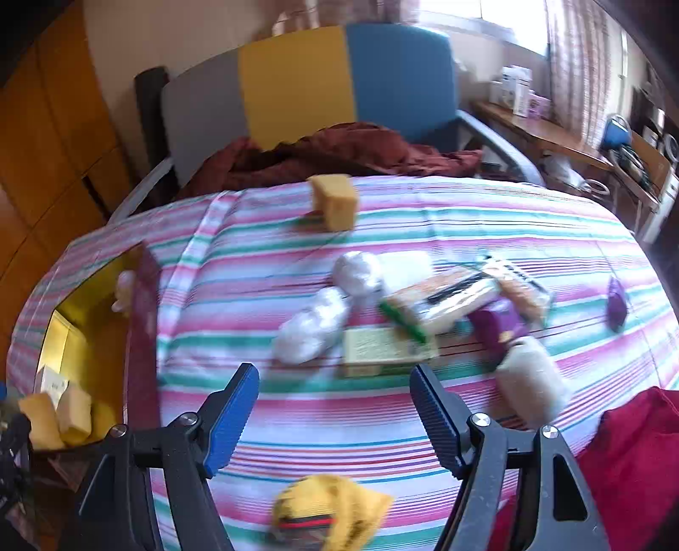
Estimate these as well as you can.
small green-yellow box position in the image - (382, 352)
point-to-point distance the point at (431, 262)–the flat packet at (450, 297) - 9.5 centimetres
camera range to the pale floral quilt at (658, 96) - no pale floral quilt visible
